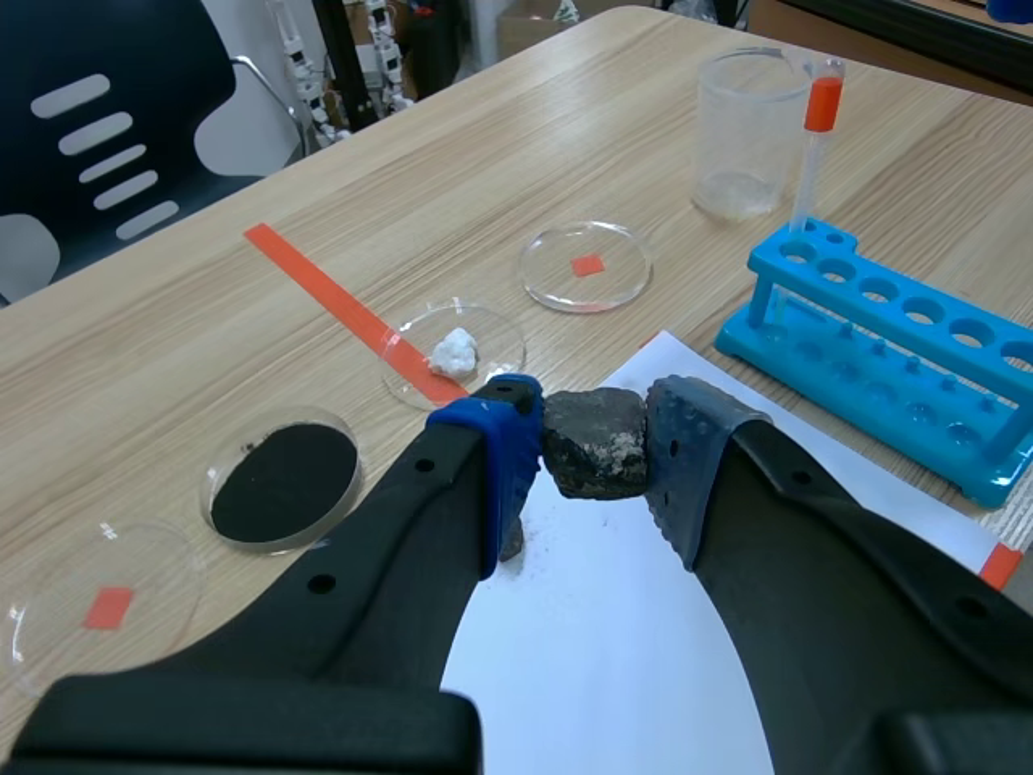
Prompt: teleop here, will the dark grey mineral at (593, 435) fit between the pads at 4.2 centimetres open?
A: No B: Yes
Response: B

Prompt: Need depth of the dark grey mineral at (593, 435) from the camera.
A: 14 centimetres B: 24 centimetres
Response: A

